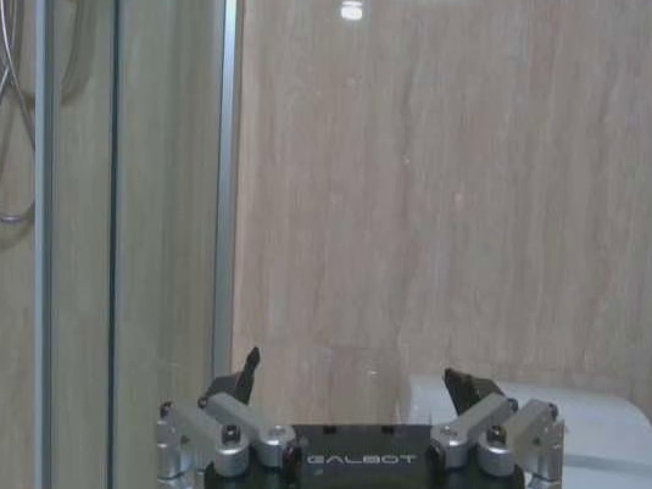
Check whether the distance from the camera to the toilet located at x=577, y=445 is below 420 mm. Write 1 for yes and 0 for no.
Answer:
0
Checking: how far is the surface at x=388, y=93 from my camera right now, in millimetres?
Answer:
832
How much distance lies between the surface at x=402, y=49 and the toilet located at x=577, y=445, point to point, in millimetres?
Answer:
626
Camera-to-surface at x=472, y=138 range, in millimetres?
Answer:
821
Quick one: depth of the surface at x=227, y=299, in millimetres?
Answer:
830
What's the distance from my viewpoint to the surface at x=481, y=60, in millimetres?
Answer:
824
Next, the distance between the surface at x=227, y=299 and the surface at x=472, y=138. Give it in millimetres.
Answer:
570
